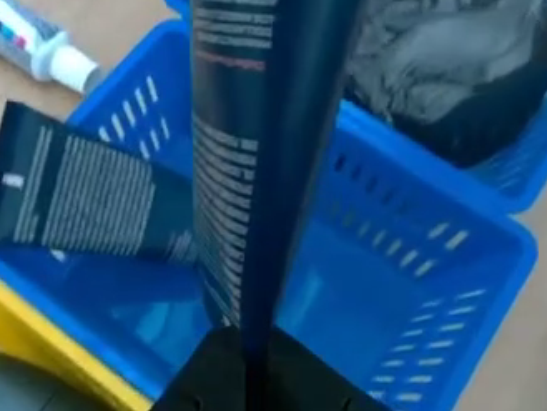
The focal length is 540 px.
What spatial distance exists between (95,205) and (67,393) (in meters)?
0.062

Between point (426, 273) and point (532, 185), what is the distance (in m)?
0.050

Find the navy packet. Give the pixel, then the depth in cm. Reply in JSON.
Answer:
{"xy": [97, 192], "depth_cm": 17.5}

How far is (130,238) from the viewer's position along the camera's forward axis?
0.606 feet

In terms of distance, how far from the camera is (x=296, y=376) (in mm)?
80

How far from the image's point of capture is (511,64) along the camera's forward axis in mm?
211

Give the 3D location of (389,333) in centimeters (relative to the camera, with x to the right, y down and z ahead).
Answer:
(4.5, 5.1, 21.9)

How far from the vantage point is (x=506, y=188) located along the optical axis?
0.201 m

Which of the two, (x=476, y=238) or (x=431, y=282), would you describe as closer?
(x=476, y=238)

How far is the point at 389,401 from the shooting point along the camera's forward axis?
18.3cm

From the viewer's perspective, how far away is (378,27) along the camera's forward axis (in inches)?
7.94

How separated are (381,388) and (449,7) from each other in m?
0.136

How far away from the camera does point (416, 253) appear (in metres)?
0.215

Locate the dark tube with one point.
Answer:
(241, 125)

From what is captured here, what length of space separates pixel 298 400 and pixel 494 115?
173mm

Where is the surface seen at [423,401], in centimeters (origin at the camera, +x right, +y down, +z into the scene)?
(4.5, 6.0, 16.7)

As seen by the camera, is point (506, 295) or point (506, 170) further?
point (506, 170)

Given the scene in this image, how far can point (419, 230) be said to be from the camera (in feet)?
0.674

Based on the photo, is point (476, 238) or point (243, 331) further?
point (476, 238)
